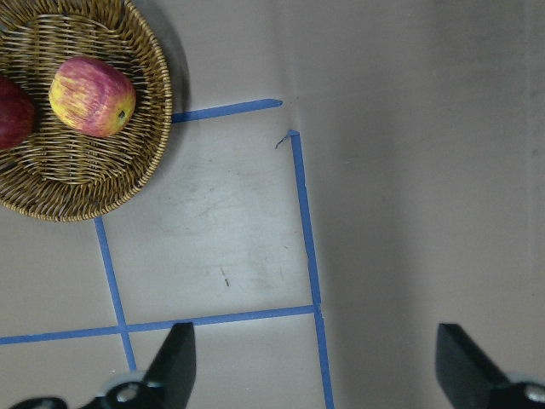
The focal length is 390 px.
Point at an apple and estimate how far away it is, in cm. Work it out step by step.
Position in the image: (91, 95)
Edges: (76, 129), (108, 65)
Size in the image = sqrt((108 - 76)^2 + (129 - 65)^2) = 72 px
True size ≈ 6.8 cm
Distance from the camera = focal length * true size / size in the image = 390 * 6.8 / 72 = 36.8 cm
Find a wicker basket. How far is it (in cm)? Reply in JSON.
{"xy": [65, 175], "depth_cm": 44.2}
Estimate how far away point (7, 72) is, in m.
0.414
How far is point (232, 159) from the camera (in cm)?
43.1
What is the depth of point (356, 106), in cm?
41.2
